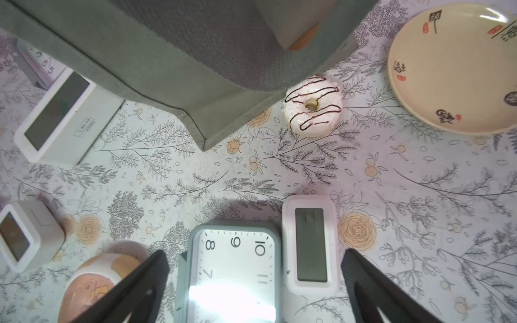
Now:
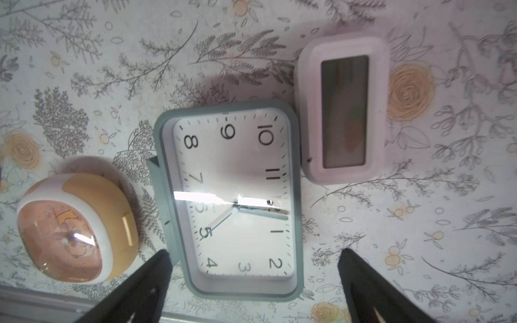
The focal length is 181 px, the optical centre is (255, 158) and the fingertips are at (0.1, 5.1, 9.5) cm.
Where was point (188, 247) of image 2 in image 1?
out of view
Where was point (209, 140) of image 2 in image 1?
[222, 246]
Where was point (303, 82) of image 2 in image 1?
[285, 218]
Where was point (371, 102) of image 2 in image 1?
[327, 237]
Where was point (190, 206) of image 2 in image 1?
[198, 297]
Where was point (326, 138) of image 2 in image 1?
[299, 257]
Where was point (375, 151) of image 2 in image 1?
[333, 273]
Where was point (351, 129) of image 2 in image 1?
[315, 254]
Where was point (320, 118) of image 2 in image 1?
[295, 242]
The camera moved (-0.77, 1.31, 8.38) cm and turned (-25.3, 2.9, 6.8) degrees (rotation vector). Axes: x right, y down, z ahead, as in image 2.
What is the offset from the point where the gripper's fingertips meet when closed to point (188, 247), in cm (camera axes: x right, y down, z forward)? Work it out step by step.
Match in image 1: out of view, so can't triangulate
Depth by eye ≈ 15.0 cm
Right of the camera ≈ -5.5 cm
Down from the camera ≈ 6.9 cm
Offset = (right, down, depth) - fingertips = (-5.5, 6.9, 15.0) - (0.1, 5.1, 9.5) = (-5.6, 1.8, 5.5) cm
If I closed now, would that point be between the fingertips? no
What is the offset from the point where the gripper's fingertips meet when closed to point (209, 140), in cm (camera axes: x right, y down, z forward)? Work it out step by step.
Match in image 1: (222, 246)
Lens distortion: small, but non-square pixels can throw off triangulation
Depth by eye ≈ 13.2 cm
Right of the camera = (x - centre x) × depth / focal length = (209 - 255) × 13.2 / 181 = -3.4 cm
Down from the camera = (y - centre y) × depth / focal length = (140 - 158) × 13.2 / 181 = -1.3 cm
Offset = (right, down, depth) - fingertips = (-3.4, -1.3, 13.2) - (0.1, 5.1, 9.5) = (-3.5, -6.4, 3.7) cm
If I closed now, would that point be between the fingertips? no
